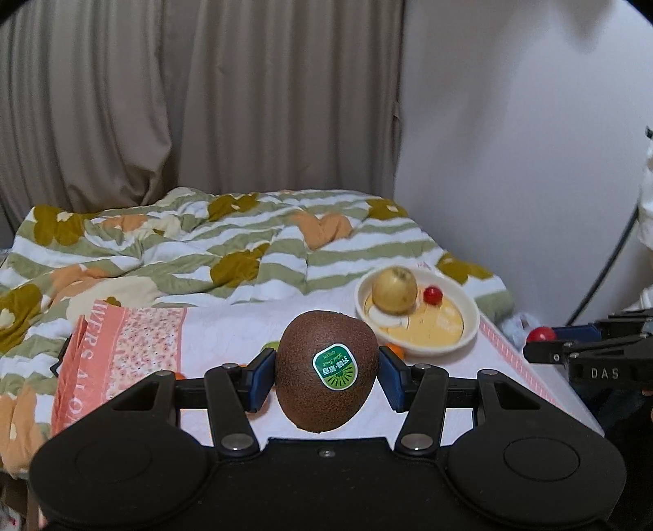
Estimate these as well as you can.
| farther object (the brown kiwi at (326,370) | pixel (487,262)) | pixel (487,262) |
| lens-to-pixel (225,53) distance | 100 centimetres |
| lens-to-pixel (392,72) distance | 120 centimetres |
